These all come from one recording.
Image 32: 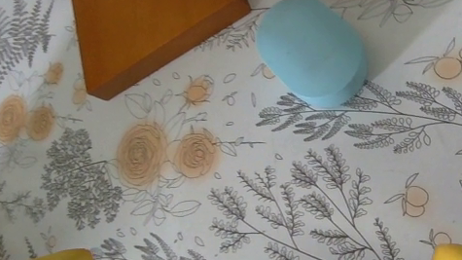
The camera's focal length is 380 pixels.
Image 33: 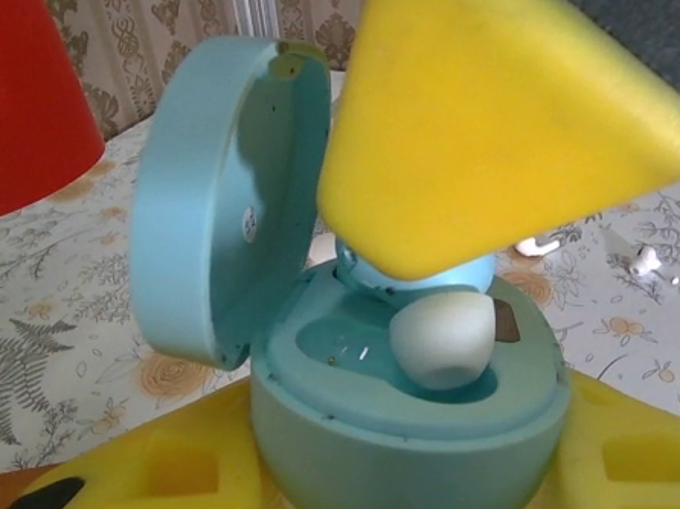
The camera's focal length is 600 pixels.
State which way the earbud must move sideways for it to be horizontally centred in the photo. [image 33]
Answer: left
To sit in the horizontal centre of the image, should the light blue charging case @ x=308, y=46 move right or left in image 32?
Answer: left
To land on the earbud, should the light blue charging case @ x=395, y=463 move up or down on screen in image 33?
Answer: up
